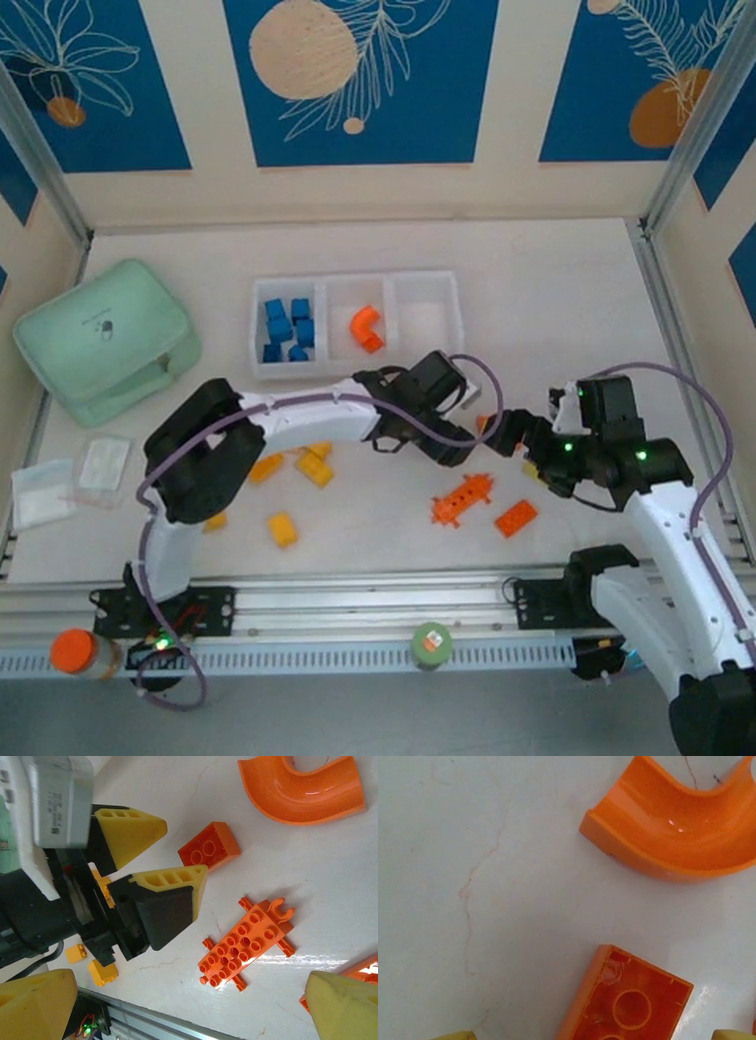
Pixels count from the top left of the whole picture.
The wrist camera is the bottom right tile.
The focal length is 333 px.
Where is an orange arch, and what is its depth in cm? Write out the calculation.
Pixel: (698, 823)
Opposite edges: (632, 760), (754, 863)
Apparent span = sqrt((754 - 632)^2 + (863 - 760)^2) = 160 px
Physical span: about 5.9 cm
Distance from the camera = focal length * physical span / apparent span = 333 * 5.9 / 160 = 12.3 cm
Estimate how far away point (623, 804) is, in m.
0.121
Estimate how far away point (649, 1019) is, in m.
0.112
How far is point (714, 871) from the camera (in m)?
0.118
